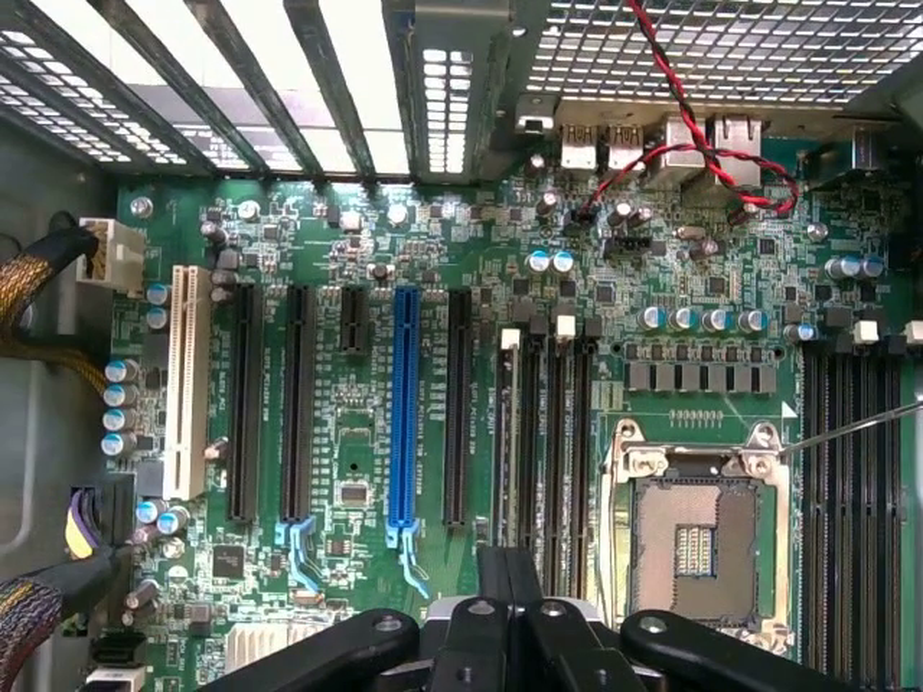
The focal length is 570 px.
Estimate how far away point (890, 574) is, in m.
0.223
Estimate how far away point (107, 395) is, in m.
0.210
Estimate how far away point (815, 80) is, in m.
0.178
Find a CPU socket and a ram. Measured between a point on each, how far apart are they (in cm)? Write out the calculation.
CPU socket: at (698, 542), depth: about 22.5 cm
Ram: at (506, 431), depth: about 22.3 cm
Offset across the image: about 8.9 cm
Depth offset = 22.5 - 22.3 = 0.2 cm
Straight-line distance = sqrt(offset across the image^2 + depth offset^2) = sqrt(8.9^2 + 0.2^2) = 8.9 cm
